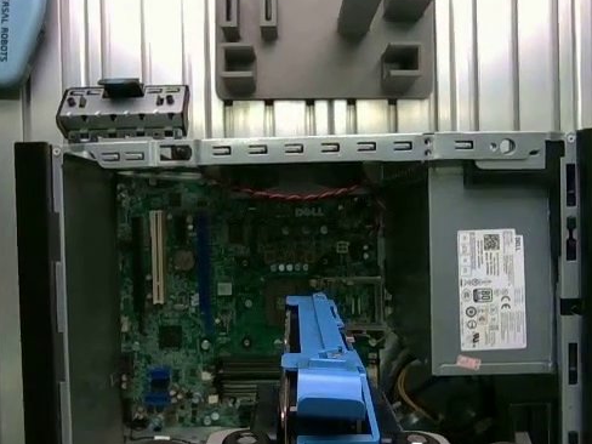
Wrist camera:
In this image, is pixel x=250, y=343 over 30 centimetres away from the camera? Answer yes or no. Answer: Yes.
What depth does the camera see pixel x=30, y=437 at (cm)? Answer: 29.2 centimetres.
Judging from the image, how far is pixel x=30, y=437 from pixel x=484, y=294 (cm)? Answer: 29.9 centimetres.
Is distance camera to pixel x=322, y=311 smaller than 12 centimetres? Answer yes or no. Answer: No.
